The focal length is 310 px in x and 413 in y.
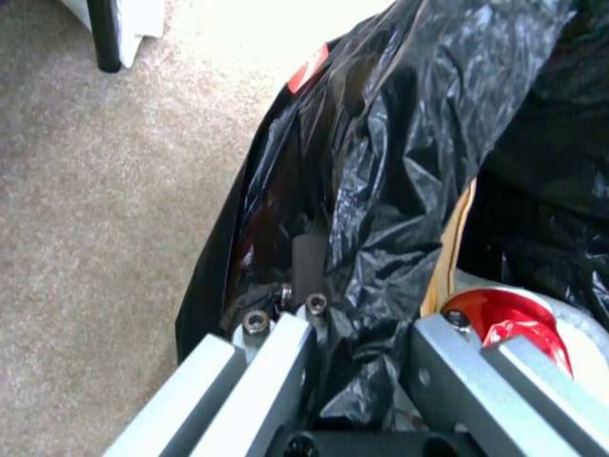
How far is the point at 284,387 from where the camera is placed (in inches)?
3.07

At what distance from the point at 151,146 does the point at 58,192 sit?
0.344 feet

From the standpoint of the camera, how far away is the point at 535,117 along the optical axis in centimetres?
16.1

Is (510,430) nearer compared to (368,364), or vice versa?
(510,430)

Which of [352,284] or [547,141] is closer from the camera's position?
[352,284]

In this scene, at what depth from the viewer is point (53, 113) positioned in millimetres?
352

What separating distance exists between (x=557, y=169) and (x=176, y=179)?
1.215 ft

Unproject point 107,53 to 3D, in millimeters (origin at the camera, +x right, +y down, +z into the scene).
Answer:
(-239, -159, 373)

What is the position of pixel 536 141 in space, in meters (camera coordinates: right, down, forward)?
(0.127, -0.035, 0.167)

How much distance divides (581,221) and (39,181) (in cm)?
46.9

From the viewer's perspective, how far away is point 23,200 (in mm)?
316

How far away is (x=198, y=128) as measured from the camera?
0.421 metres

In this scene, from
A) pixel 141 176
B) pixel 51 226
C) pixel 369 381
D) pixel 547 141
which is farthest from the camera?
pixel 141 176

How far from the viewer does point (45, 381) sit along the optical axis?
0.282 m

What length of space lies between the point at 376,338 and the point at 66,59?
45.9cm

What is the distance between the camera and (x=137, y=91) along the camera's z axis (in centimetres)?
40.0

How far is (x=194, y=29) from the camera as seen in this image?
469mm
